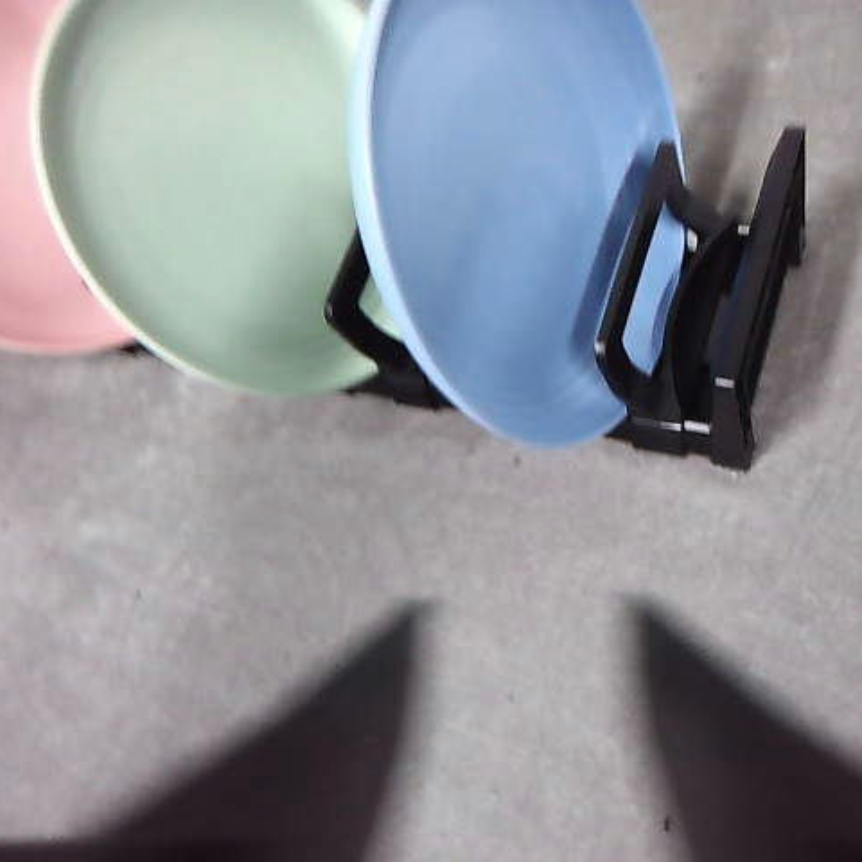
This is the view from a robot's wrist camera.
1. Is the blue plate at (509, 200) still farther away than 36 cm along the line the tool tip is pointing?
no
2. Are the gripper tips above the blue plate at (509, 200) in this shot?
no
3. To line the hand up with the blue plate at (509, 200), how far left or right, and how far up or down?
0.6 cm to the left, then 4.1 cm up
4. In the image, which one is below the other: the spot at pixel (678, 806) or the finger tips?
the spot at pixel (678, 806)
